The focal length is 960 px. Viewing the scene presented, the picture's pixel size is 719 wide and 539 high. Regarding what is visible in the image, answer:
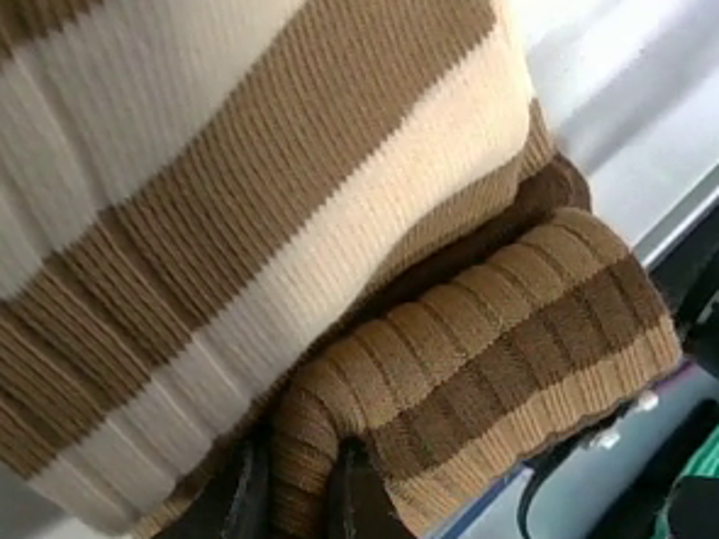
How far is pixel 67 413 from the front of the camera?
0.10m

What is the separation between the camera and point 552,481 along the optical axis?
449 millimetres

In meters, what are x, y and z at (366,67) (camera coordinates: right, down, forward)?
(0.001, -0.021, 0.103)

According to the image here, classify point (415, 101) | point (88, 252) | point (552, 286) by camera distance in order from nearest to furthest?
1. point (88, 252)
2. point (415, 101)
3. point (552, 286)

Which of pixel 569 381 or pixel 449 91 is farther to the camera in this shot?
pixel 569 381

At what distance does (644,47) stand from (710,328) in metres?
0.17

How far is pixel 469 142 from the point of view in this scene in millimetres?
121

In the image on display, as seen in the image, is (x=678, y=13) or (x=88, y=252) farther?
(x=678, y=13)

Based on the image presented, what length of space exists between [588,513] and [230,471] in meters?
0.55

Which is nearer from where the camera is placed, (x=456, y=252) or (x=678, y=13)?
(x=456, y=252)

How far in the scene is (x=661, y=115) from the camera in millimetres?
230

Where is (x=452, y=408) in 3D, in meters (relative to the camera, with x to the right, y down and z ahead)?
(0.014, 0.021, 0.142)

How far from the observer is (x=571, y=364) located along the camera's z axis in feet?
0.48

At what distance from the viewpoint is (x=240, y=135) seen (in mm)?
94

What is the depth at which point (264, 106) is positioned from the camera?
0.310 ft

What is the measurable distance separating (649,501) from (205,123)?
2.127ft

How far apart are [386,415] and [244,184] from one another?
0.05 meters

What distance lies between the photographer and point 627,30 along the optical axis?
0.18 m

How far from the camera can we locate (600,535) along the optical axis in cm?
69.5

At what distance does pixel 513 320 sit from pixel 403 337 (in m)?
0.02

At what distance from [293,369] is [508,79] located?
0.155 feet

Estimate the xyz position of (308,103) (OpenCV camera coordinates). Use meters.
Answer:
(-0.005, -0.017, 0.099)

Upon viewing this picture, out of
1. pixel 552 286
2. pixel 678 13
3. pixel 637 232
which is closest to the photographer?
pixel 552 286
